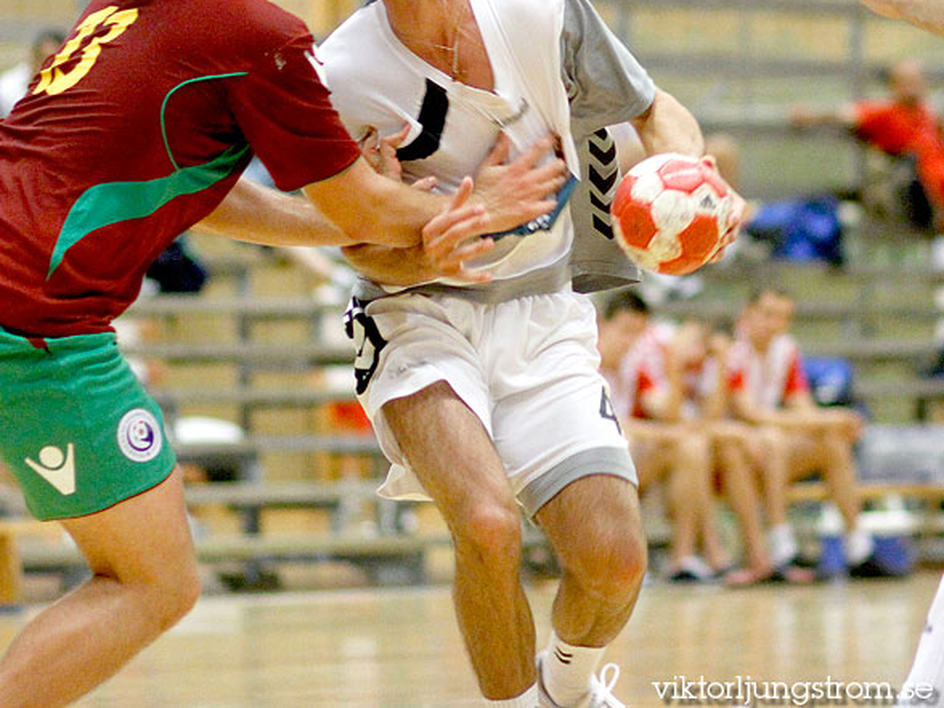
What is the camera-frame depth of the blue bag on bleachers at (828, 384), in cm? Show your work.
Edge pixels: (806, 378), (854, 378)
Actual size across the view ≈ 27.0 cm
Apparent size = 854 - 806 = 48 px
Focal length ≈ 3280 px
Depth = focal length × actual size / apparent size = 3280 × 27.0 / 48 = 1845.0 cm
